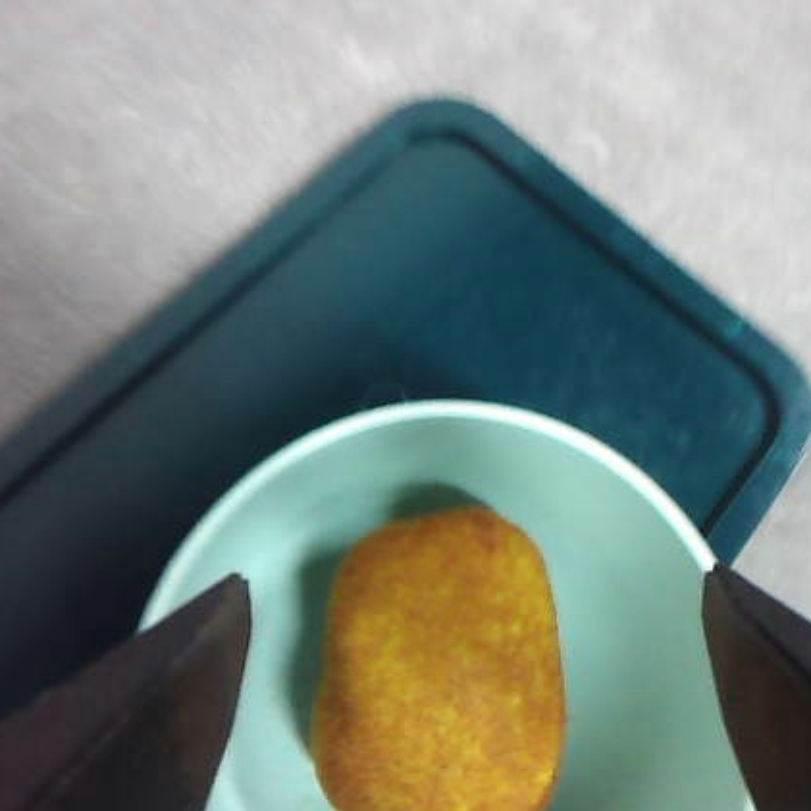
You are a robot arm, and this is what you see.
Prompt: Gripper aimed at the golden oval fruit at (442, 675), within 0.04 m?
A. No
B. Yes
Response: A

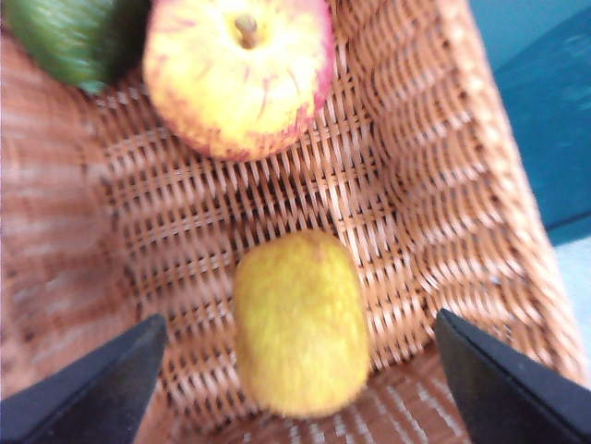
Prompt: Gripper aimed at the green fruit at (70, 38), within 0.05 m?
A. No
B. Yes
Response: A

